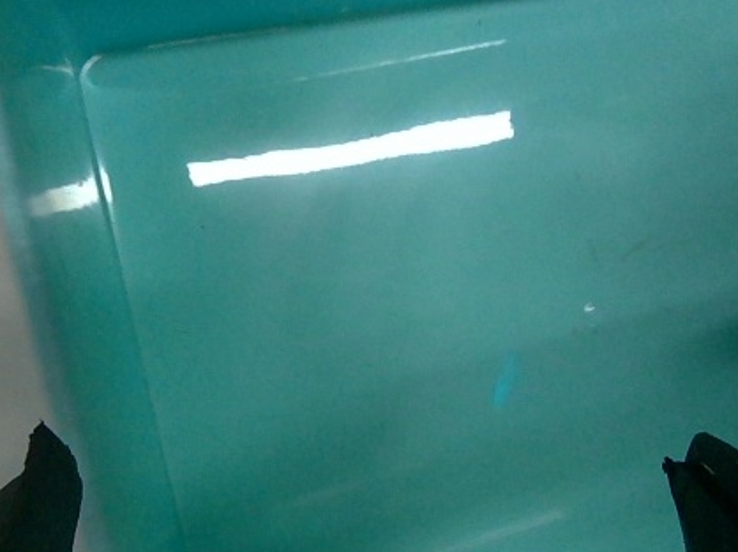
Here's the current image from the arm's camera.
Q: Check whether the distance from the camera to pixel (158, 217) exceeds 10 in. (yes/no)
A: no
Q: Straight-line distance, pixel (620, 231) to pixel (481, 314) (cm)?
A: 5.8 cm
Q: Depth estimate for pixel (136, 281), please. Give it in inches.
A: 7.7 in
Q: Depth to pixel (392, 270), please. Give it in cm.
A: 22.0 cm
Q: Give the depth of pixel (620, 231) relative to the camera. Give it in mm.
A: 247 mm
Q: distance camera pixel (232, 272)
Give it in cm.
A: 20.4 cm
